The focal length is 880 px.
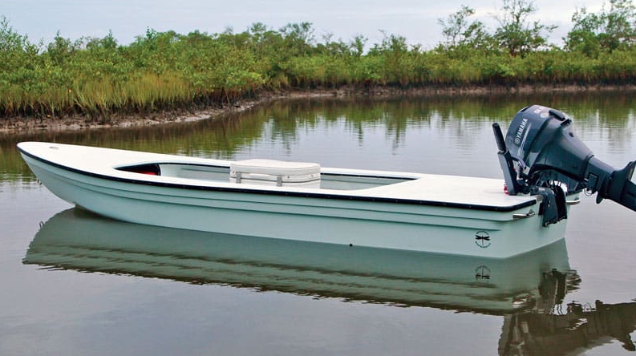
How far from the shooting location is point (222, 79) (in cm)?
2455

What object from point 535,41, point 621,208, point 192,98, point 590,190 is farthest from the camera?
point 535,41

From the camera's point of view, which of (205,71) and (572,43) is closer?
(205,71)

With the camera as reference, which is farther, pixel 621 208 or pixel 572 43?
pixel 572 43

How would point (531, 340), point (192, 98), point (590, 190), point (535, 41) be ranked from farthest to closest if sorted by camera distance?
point (535, 41) > point (192, 98) > point (590, 190) > point (531, 340)

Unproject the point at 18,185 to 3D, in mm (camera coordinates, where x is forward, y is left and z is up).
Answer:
(11438, 3883, -100)

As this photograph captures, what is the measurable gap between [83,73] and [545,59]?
25053 millimetres

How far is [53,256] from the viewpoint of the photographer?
25.1ft

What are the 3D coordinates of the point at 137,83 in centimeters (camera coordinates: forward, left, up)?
(1977, 405, 211)

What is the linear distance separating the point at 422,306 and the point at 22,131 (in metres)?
14.0

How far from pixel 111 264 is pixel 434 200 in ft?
8.94

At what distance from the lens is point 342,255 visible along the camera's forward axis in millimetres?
7445

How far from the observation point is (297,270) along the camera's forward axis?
701 cm

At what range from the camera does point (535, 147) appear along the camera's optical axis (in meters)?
7.06

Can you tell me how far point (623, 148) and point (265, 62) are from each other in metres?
21.5

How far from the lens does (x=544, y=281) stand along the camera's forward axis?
6622 mm

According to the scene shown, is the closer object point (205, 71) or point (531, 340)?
point (531, 340)

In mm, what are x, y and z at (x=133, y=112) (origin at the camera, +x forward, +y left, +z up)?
(19823, 4153, 1471)

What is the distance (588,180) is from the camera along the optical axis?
690 centimetres

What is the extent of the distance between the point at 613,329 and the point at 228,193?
376cm

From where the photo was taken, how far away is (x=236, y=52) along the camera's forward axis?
3057 cm

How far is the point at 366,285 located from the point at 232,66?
67.6 feet

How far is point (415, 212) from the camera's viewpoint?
7194 mm
